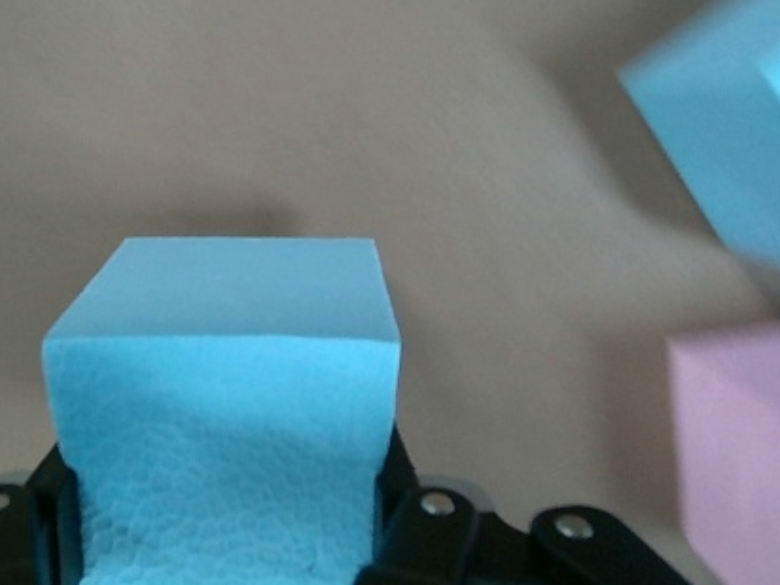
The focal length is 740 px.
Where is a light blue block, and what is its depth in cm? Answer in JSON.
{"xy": [224, 368], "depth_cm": 11.6}
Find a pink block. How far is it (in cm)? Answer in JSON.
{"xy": [775, 404], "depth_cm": 17.7}
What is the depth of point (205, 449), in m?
0.12
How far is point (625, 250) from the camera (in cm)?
21.1
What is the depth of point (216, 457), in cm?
12.0
